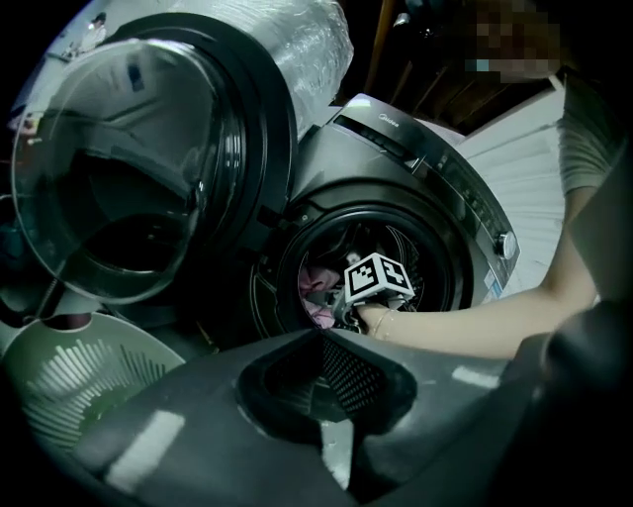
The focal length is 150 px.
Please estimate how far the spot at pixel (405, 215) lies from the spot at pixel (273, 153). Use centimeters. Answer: 24.3
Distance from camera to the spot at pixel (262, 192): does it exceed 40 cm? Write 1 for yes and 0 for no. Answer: 0
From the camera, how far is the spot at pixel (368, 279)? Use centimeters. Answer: 21.1
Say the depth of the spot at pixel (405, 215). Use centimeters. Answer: 25.1
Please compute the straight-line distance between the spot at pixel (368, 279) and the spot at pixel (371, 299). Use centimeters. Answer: 3.1
